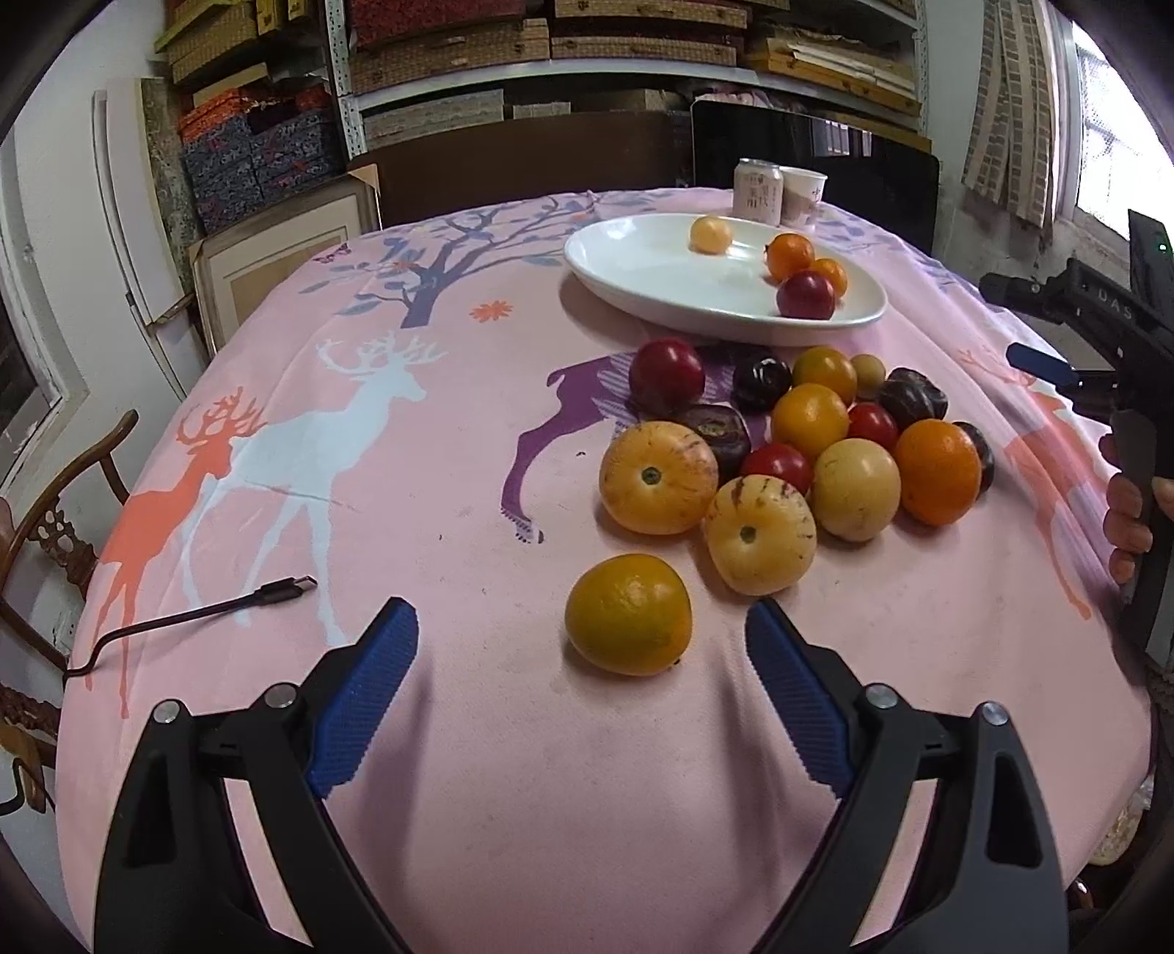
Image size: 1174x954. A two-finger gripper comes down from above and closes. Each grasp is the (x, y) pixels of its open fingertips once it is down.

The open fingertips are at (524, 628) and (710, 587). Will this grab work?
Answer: Yes

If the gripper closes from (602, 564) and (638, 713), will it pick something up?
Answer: Yes

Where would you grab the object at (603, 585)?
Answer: [[537, 620], [718, 638]]

